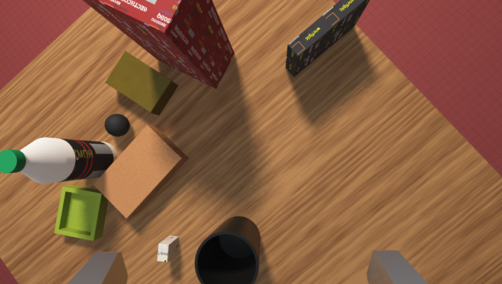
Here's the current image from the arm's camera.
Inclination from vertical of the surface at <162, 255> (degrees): 90
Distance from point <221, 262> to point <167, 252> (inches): 3.7
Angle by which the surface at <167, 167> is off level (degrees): 0
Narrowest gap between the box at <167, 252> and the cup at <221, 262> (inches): 2.8
